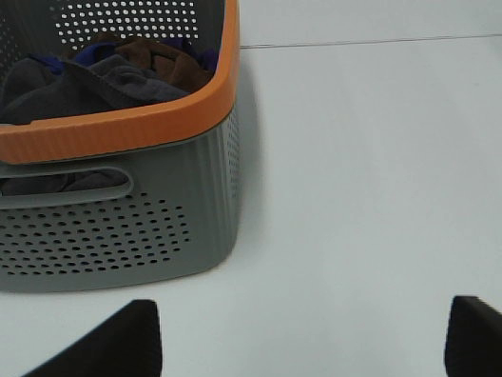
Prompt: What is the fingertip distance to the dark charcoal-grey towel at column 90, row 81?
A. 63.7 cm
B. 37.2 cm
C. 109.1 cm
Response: B. 37.2 cm

